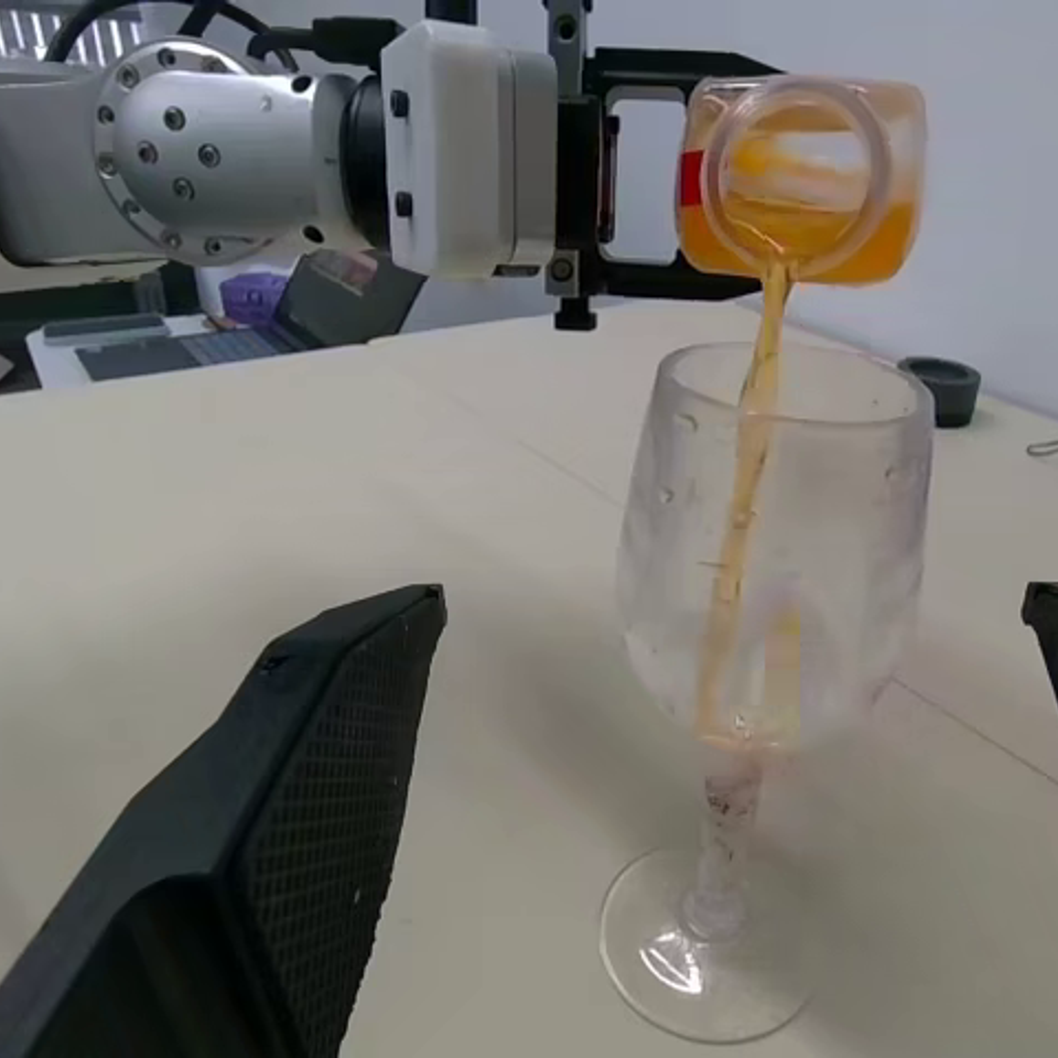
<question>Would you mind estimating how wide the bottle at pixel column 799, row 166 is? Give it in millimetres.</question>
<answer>48 mm</answer>
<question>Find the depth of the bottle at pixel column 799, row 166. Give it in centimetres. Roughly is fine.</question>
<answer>17 cm</answer>
